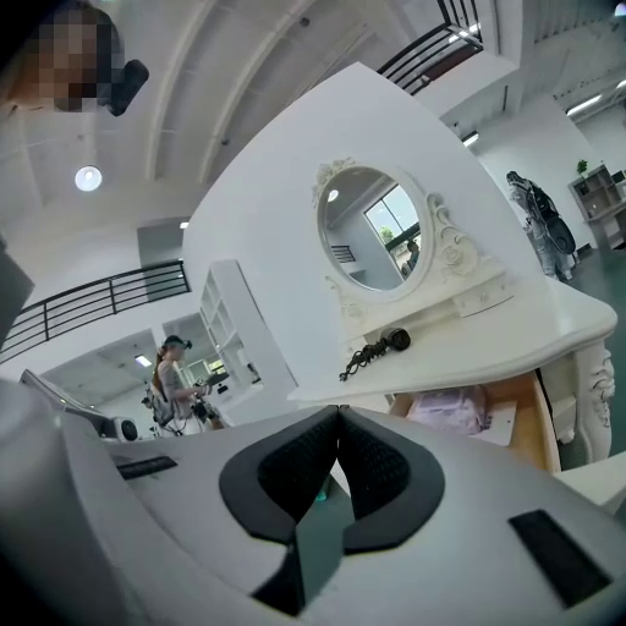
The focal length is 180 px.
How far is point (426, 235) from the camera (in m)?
0.593
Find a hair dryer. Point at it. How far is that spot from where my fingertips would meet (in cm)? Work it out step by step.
Where the fingertips would meet: pixel (329, 397), depth: about 10.7 cm
Hair dryer: pixel (378, 349), depth: about 59.3 cm
Ahead = object depth - fingertip depth = 59.3 - 10.7 = 48.6 cm
Right of the fingertips: about 13.1 cm
Down from the fingertips: about 7.3 cm
Distance = sqrt(ahead^2 + right^2 + down^2) = sqrt(48.6^2 + 13.1^2 + 7.3^2) = 50.9 cm
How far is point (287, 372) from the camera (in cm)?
147.9
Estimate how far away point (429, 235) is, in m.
0.585
